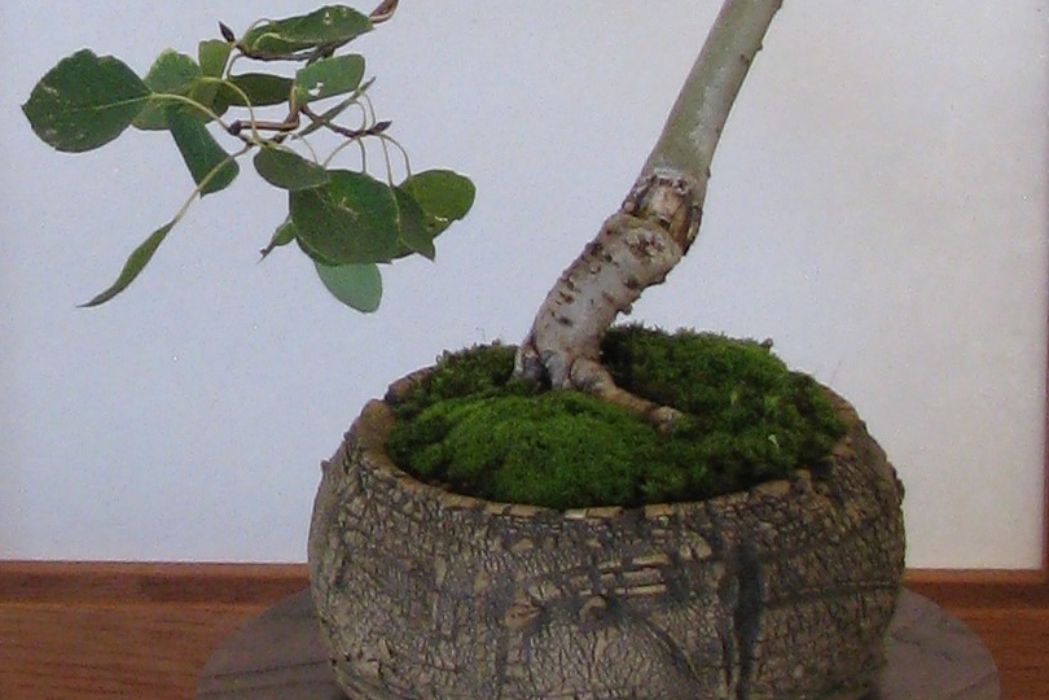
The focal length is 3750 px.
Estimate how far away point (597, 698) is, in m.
0.938
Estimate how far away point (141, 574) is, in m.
1.416
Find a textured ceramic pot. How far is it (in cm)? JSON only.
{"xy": [606, 609], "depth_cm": 93.7}
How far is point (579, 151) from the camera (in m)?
1.391
